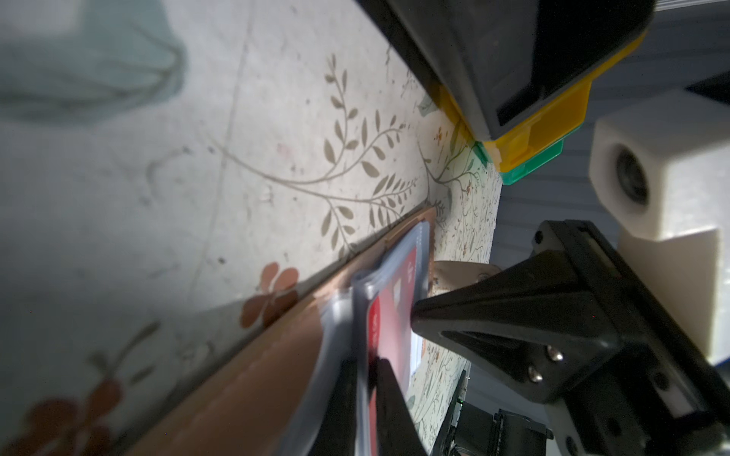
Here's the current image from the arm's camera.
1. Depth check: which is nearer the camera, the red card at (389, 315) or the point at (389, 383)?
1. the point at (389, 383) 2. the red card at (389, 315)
1
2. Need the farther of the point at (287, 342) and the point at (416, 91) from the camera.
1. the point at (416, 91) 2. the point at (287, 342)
1
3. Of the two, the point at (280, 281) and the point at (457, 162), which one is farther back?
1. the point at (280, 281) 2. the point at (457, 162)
2
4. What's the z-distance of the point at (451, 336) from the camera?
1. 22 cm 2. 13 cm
2
